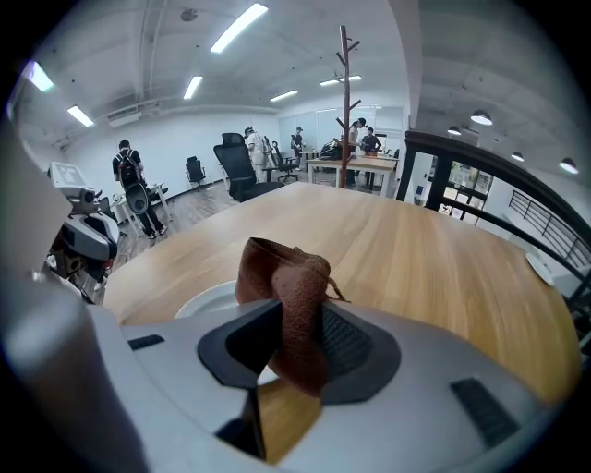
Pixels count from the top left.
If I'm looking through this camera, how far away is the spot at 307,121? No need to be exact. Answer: 434 cm
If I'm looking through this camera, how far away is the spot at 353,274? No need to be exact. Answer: 20 cm
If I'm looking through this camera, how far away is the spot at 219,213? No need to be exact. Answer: 41 cm
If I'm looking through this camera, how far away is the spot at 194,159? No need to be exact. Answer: 360 cm
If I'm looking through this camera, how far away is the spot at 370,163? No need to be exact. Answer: 131 cm
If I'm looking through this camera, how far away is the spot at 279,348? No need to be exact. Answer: 9 cm
